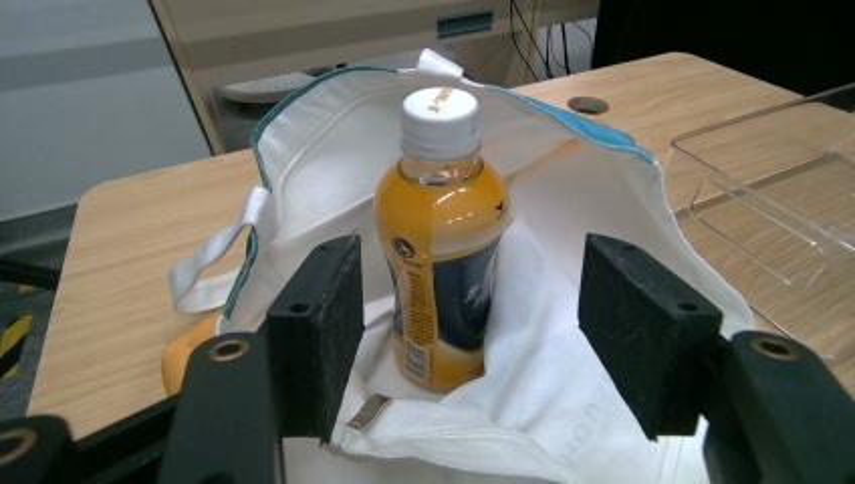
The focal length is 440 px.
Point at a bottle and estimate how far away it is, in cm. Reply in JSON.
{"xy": [440, 230], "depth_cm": 17.6}
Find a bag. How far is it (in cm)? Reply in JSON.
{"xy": [565, 333], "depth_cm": 23.1}
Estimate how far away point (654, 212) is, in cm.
23.9
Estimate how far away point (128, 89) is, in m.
1.173
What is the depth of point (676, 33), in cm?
144.5
